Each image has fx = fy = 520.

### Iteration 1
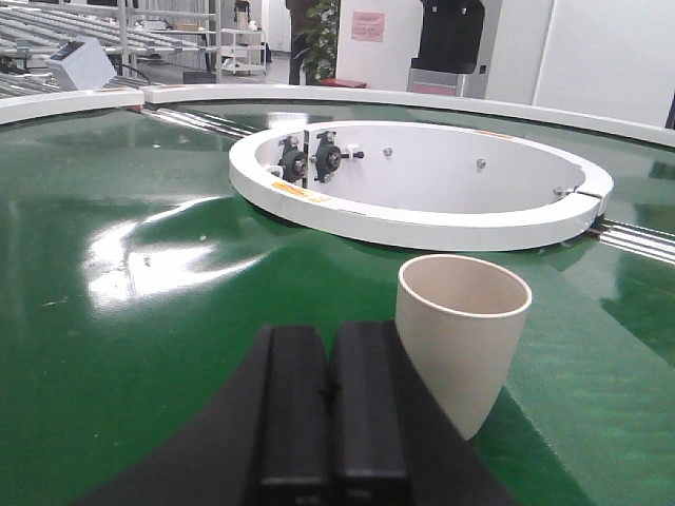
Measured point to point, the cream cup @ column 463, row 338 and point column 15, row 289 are 38.4 centimeters apart.

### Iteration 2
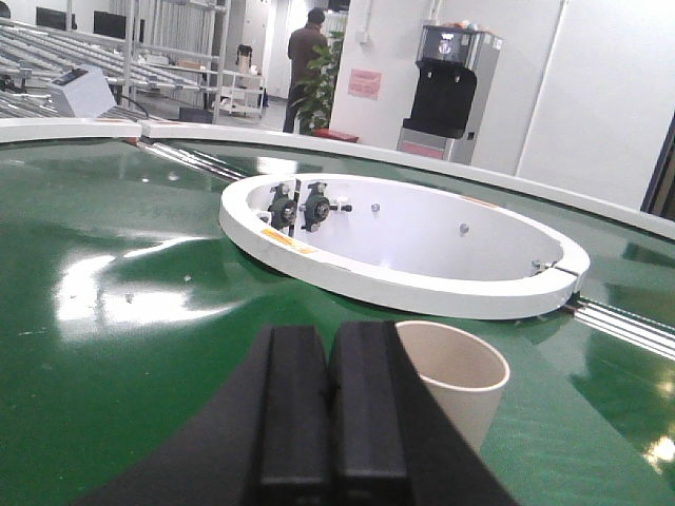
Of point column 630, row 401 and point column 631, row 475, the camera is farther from point column 630, row 401.
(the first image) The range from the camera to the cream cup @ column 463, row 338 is 27.8 centimeters.
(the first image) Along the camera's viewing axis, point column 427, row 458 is 7.7 centimeters out.
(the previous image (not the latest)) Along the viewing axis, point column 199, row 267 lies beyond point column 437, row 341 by 23.1 centimeters.
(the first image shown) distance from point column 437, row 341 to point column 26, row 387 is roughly 26.6 centimeters
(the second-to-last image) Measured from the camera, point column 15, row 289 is 45.2 centimeters away.
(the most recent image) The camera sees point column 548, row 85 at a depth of 334.0 centimeters.
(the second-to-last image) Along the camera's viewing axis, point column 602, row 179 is 78.3 centimeters out.
